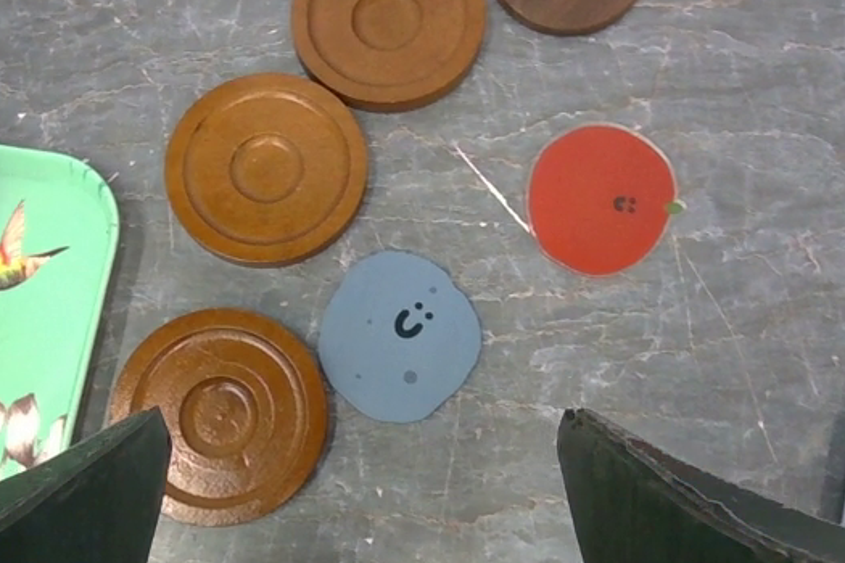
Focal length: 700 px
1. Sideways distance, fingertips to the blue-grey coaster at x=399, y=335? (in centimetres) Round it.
I need to move sideways to line up with the blue-grey coaster at x=399, y=335, and the move is 2 cm right.
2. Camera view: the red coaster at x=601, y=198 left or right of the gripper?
In this image, the red coaster at x=601, y=198 sits on the gripper's right.
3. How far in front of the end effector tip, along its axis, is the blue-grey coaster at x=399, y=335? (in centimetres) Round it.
Moving straight along its axis, the tool tip reaches the level of the blue-grey coaster at x=399, y=335 after 15 cm.
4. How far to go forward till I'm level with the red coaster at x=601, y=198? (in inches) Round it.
For the fingertips to be even with the red coaster at x=601, y=198, the arm must advance 9 in.
